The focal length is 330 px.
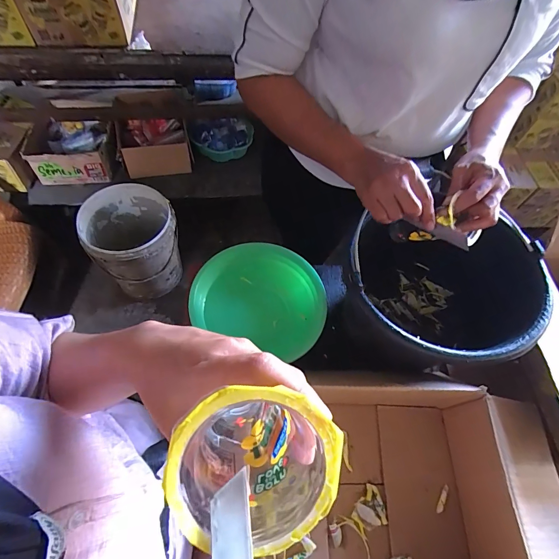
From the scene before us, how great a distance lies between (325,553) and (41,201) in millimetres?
1397

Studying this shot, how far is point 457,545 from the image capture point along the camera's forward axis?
0.485m

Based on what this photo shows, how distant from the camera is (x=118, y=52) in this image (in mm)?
889

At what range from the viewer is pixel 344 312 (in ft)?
2.139

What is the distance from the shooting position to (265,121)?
545mm

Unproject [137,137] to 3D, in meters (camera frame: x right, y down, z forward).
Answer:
(-0.532, -0.532, 1.252)

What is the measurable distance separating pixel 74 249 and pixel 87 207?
0.315 m

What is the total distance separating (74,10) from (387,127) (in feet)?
2.925

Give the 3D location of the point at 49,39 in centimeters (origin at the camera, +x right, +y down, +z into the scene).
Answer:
(-61.9, -64.4, 89.5)

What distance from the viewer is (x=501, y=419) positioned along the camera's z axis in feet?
1.551

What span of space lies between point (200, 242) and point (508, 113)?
115.0cm

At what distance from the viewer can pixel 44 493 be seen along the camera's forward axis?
0.198 m

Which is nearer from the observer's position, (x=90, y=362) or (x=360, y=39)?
(x=90, y=362)

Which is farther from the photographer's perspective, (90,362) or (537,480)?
(537,480)

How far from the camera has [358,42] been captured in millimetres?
461

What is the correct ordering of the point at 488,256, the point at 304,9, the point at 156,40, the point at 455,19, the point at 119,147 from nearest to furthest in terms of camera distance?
the point at 455,19 → the point at 304,9 → the point at 488,256 → the point at 156,40 → the point at 119,147

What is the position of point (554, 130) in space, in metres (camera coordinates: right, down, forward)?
(1.170, -0.633, 1.431)

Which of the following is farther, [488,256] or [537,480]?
[488,256]

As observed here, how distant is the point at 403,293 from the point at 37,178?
50.66 inches

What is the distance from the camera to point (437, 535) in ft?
1.614

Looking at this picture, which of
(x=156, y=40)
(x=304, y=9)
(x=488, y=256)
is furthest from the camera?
(x=156, y=40)

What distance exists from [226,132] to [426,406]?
3.899ft

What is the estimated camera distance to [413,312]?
60.3 centimetres
